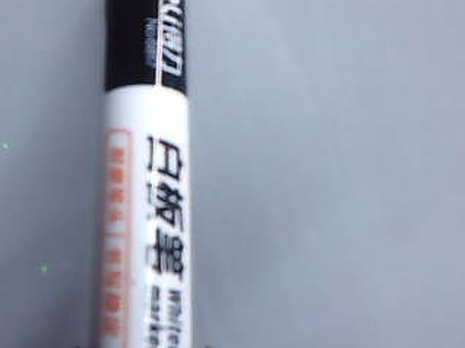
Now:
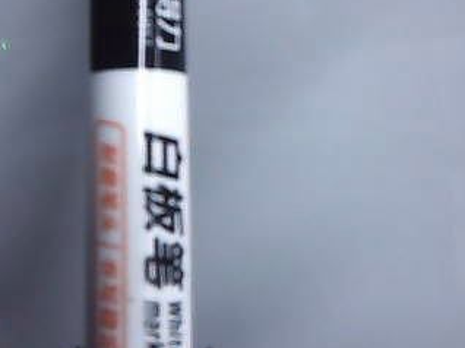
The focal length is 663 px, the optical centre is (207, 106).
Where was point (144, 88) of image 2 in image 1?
moved
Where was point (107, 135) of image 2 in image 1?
moved
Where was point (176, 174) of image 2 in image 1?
moved
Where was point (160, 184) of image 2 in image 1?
moved
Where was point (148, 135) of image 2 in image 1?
moved
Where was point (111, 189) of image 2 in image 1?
moved
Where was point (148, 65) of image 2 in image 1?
moved
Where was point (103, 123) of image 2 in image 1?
moved
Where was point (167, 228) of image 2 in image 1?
moved
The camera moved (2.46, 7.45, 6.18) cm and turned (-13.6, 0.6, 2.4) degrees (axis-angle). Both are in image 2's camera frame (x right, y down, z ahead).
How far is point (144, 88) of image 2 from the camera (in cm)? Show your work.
Same point in image 1: it moved, so can't triangulate
Depth by eye ≈ 9.6 cm
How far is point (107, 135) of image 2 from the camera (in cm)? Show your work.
Same point in image 1: it moved, so can't triangulate
Depth by eye ≈ 9.4 cm
